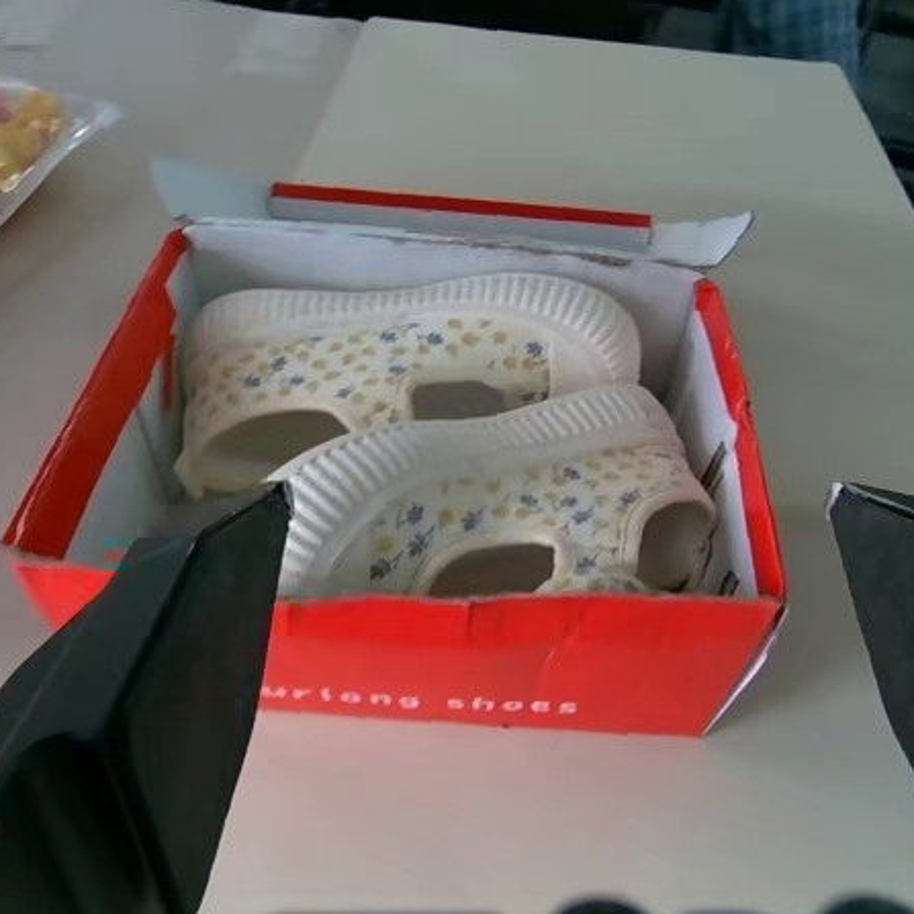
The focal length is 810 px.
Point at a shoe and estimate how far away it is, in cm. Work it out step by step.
Pixel: (289, 371)
Endpoints: (186, 405), (600, 291)
Size in the image = √((600 − 186)² + (405 − 291)²) = 429 px
Actual size ≈ 14.9 cm
Depth = focal length × actual size ÷ size in the image = 810 × 14.9 ÷ 429 = 28.1 cm
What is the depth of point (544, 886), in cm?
21.8
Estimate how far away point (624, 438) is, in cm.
25.4
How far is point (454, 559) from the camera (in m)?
0.225
